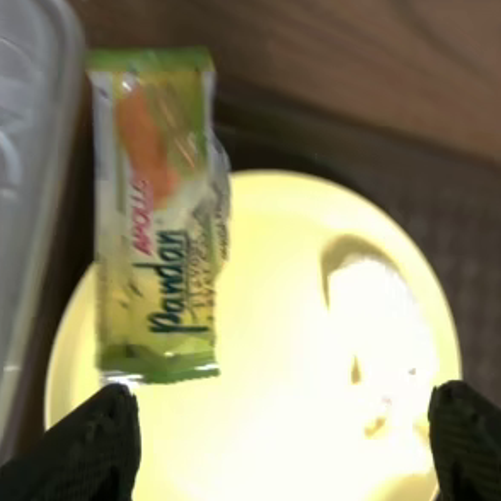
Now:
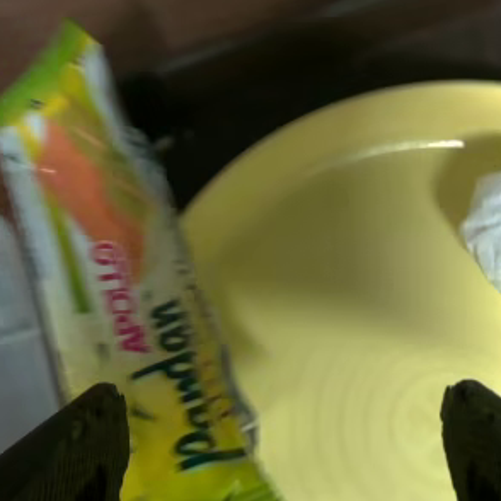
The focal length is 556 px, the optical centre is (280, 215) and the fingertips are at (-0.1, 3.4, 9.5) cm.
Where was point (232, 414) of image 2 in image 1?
[203, 305]
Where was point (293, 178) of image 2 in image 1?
[260, 202]
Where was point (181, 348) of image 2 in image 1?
[174, 260]
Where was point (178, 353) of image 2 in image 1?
[170, 263]
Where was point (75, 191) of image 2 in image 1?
[136, 137]
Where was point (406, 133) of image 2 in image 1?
[326, 212]
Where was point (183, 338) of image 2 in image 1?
[178, 255]
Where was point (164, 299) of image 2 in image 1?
[172, 228]
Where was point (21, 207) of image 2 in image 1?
[98, 125]
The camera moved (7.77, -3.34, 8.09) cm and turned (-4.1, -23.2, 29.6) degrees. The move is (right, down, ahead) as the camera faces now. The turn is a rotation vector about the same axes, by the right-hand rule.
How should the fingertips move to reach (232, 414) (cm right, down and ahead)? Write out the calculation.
Match in image 1: (203, 305)
Lens distortion: small
Corrected for the turn = (203, 305) rotated by (4.1, 23.2, -29.6) degrees = (469, 237)
Disparity in x = 469 - 232 = 237 px
Pixels from centre = 469 - 280 = 189 px
Depth = (focal length * move right - pixels from centre * move ahead) / disparity = (556 * 7.77 - 189 * 8.09) / 237 = (4320.12 - 1529.01) / 237 = 2791.11 / 237 = 11.8 cm
Right of the camera = (x - centre x) * depth / focal length = (232 - 280) * 11.8 / 556 = -1.0 cm
Down from the camera = (y - centre y) * depth / focal length = (414 - 215) * 11.8 / 556 = 4.2 cm
From the fingertips = (right, down, depth) - fingertips = (-1.0, 4.2, 11.8) - (-0.1, 3.4, 9.5) = (-0.9, 0.8, 2.3) cm
Between the fingers? no
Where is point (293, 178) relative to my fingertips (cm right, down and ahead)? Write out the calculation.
Match in image 1: (260, 202)
Lens distortion: small
Corrected for the turn = (260, 202) rotated by (4.1, 23.2, -29.6) degrees = (470, 113)
Disparity in x = 470 - 293 = 177 px
Pixels from centre = 470 - 280 = 190 px
Depth = (focal length * move right - pixels from centre * move ahead) / disparity = (556 * 7.77 - 190 * 8.09) / 177 = (4320.12 - 1537.1) / 177 = 2783.02 / 177 = 15.7 cm
Right of the camera = (x - centre x) * depth / focal length = (293 - 280) * 15.7 / 556 = 0.4 cm
Down from the camera = (y - centre y) * depth / focal length = (178 - 215) * 15.7 / 556 = -1.0 cm
From the fingertips = (right, down, depth) - fingertips = (0.4, -1.0, 15.7) - (-0.1, 3.4, 9.5) = (0.5, -4.4, 6.2) cm
Between the fingers? no
